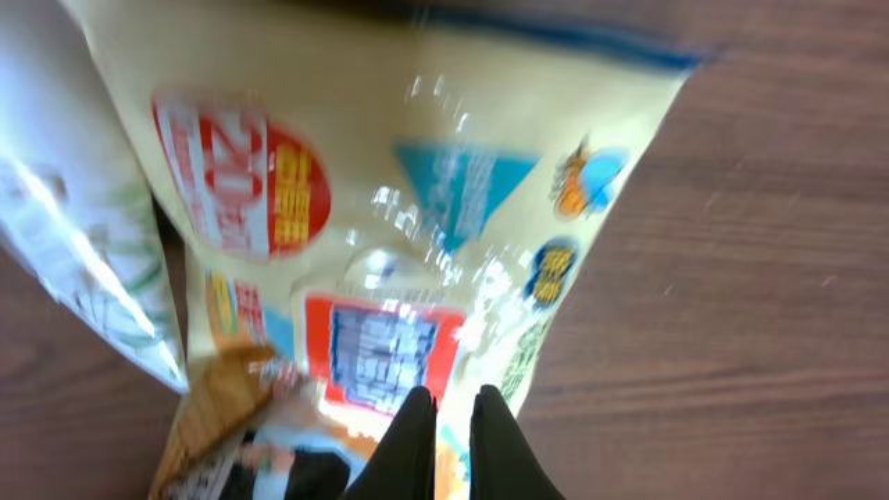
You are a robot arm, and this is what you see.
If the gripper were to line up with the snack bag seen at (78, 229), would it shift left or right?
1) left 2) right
1) left
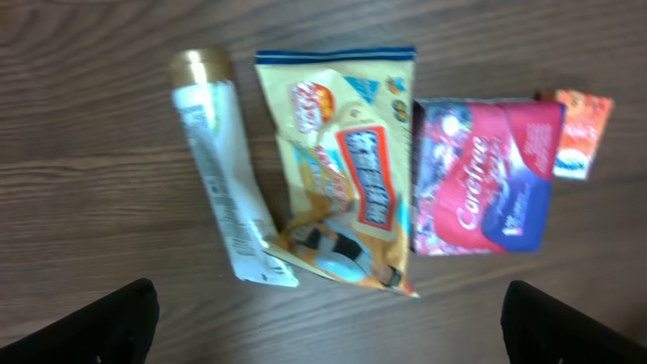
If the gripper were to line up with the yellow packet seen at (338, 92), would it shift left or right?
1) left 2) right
2) right
